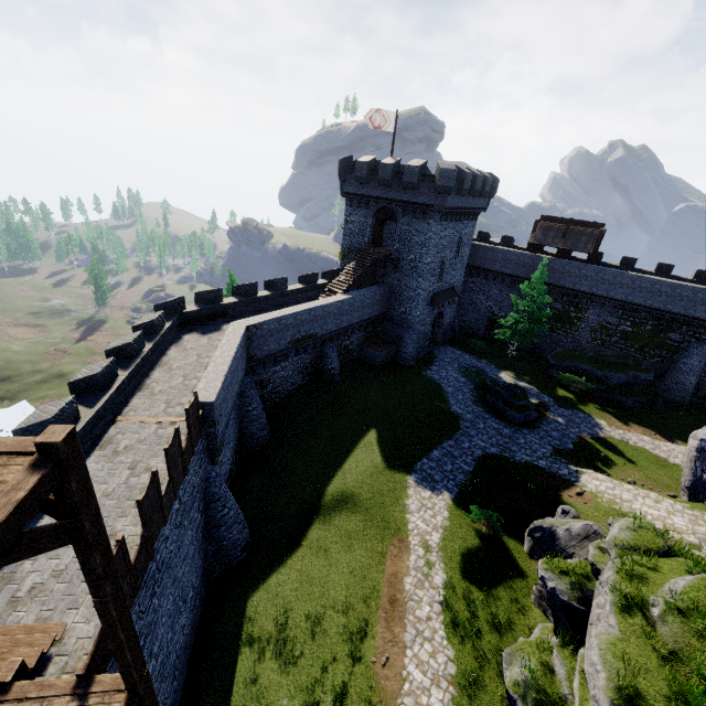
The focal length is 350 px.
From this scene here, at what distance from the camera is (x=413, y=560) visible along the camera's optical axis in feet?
53.2

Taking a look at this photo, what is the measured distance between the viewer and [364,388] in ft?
96.2

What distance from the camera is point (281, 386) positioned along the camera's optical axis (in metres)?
26.9

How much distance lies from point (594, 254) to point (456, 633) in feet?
118

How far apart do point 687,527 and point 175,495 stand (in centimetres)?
2062

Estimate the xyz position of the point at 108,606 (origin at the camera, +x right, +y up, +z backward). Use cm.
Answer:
(-369, -383, -534)

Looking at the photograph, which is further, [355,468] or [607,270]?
[607,270]

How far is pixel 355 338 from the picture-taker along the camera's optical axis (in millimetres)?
32750

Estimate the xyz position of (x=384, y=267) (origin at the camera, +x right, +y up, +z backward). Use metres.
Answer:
(2.98, 8.11, -33.47)

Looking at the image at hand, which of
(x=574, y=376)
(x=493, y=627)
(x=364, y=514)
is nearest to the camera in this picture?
(x=493, y=627)

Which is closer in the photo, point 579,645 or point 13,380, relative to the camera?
point 579,645

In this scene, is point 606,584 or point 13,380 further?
point 13,380

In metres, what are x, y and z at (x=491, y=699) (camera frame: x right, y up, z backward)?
(4.68, -11.72, -11.93)

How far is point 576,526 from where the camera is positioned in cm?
1560

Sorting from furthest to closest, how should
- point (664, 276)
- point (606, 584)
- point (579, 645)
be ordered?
1. point (664, 276)
2. point (579, 645)
3. point (606, 584)

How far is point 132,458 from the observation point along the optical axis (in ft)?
41.3

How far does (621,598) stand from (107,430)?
1872 cm

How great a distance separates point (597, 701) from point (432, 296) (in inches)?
1129

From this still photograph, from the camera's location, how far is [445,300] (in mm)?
35594

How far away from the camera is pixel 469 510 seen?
1897 centimetres

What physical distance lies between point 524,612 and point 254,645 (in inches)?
435

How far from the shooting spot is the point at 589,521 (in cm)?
1553

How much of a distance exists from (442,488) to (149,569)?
15.1 m
